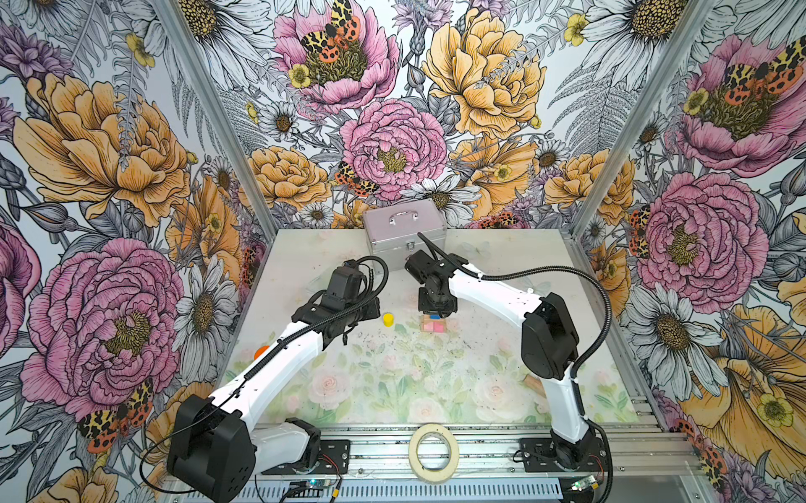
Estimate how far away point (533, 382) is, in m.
0.853
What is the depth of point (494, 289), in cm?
59.7
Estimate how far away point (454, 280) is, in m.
0.644
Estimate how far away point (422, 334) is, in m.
0.959
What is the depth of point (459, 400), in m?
0.847
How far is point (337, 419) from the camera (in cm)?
80.8
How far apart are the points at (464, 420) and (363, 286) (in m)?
0.449
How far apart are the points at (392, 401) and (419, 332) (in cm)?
21.4
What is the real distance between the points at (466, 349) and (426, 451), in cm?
28.5
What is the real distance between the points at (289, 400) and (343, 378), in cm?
14.5
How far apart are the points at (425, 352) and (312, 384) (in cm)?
32.2
